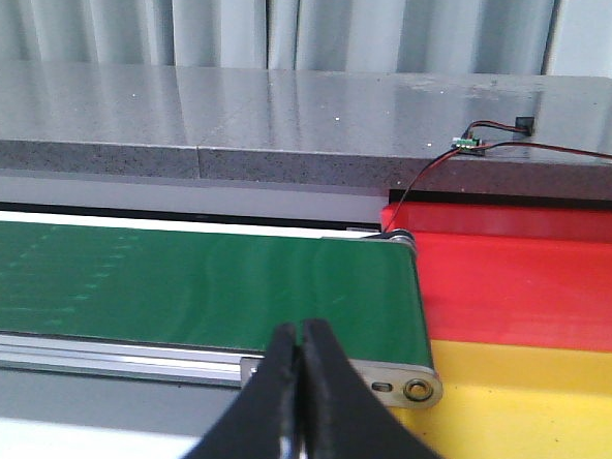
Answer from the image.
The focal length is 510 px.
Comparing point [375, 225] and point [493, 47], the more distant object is point [493, 47].
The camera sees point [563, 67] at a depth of 1.040 m.
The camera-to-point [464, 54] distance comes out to 1.056 m.
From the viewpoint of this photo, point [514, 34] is 1.051 m away.
